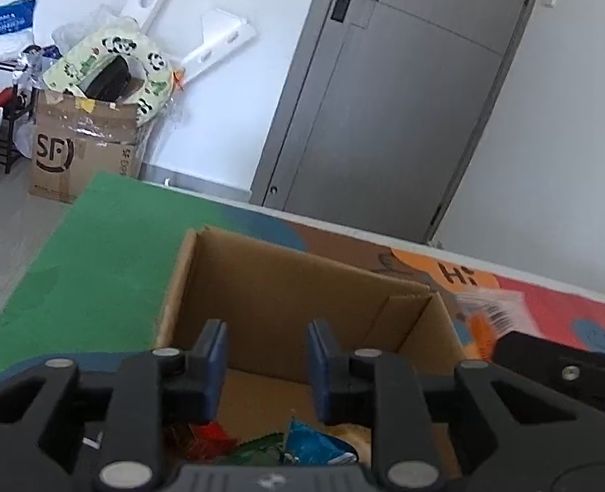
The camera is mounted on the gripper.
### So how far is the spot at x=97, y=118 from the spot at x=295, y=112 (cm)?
77.3 centimetres

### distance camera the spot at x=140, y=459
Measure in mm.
63 millimetres

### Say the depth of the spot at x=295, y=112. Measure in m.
1.887 metres

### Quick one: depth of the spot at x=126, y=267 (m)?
0.374 metres

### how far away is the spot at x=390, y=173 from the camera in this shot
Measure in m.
2.069 metres

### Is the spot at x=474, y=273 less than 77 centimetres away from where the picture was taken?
yes

